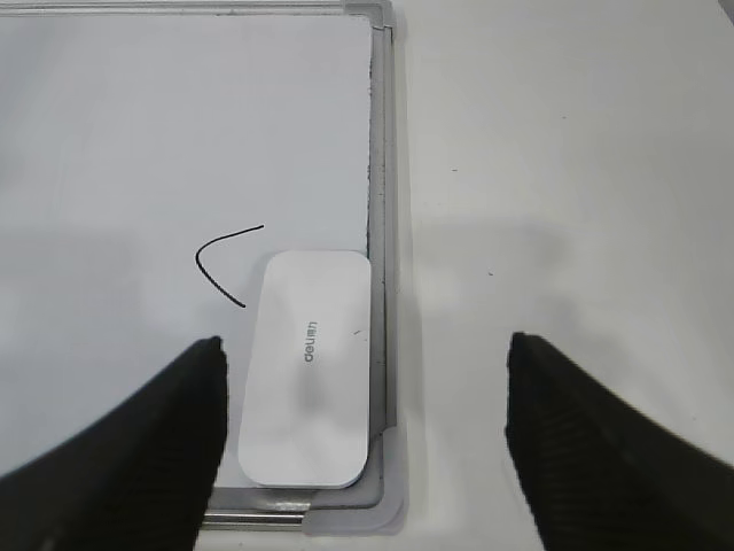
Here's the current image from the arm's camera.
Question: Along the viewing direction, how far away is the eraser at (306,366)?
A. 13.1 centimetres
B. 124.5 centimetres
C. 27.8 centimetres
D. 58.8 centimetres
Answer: C

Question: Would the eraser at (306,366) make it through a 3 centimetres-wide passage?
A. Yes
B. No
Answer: B

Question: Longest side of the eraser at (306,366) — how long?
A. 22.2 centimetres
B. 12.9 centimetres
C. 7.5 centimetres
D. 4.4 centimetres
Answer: B

